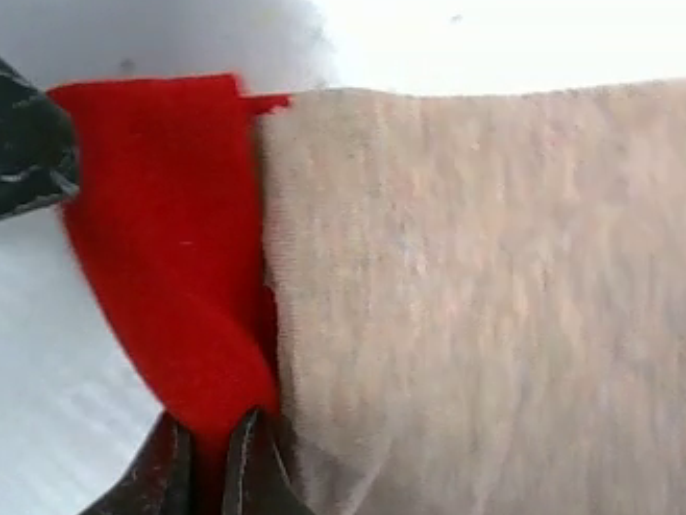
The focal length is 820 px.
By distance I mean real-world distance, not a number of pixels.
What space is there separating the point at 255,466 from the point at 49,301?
0.08 m

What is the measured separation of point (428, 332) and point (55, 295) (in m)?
0.08

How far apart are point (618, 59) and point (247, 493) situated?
3.67 inches

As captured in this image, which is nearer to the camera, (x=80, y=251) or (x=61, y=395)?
(x=80, y=251)

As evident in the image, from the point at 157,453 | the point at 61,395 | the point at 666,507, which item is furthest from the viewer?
the point at 61,395

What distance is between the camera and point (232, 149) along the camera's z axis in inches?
5.88

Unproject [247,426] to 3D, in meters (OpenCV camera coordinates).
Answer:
(-0.015, 0.027, 0.129)

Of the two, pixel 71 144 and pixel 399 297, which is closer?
pixel 71 144

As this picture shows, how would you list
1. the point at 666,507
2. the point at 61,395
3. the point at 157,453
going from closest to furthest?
the point at 157,453, the point at 666,507, the point at 61,395

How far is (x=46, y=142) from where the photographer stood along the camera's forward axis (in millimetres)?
118

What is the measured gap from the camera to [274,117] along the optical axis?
0.503ft

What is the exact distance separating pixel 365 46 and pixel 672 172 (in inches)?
2.19

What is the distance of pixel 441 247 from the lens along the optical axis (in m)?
0.15

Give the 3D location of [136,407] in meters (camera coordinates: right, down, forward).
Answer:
(-0.043, 0.031, 0.164)

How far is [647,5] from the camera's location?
0.14 metres

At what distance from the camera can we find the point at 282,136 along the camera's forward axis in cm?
15.3

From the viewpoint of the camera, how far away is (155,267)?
0.14m

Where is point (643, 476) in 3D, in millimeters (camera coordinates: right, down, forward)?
(50, 37, 142)

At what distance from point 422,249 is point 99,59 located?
0.07m

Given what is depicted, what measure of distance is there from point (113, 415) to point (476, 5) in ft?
0.34

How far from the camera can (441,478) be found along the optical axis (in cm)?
14.9

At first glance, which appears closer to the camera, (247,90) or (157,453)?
(157,453)

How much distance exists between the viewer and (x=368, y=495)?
152mm
